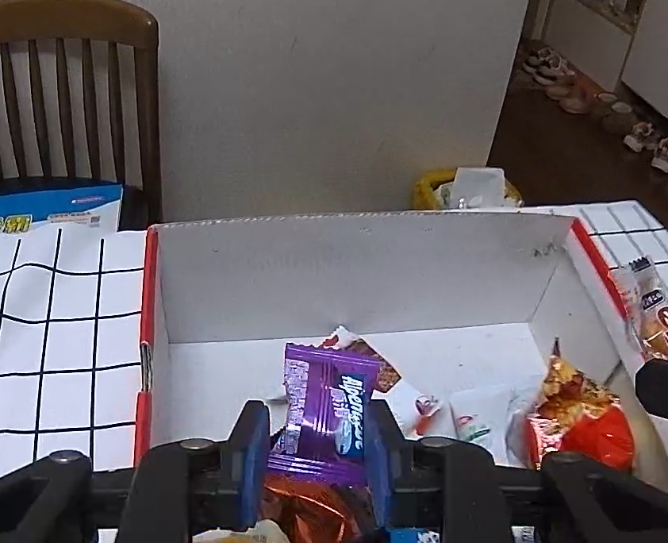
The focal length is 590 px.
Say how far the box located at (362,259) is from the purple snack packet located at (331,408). roughly 0.7 feet
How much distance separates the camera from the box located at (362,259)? roughly 1.2 feet
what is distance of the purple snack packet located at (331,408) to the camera roughly 0.5 feet
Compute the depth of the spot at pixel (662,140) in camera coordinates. roughly 7.0 feet
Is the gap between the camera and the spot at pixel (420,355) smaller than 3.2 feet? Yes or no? yes
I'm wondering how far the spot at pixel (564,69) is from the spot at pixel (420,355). roughly 8.3 feet
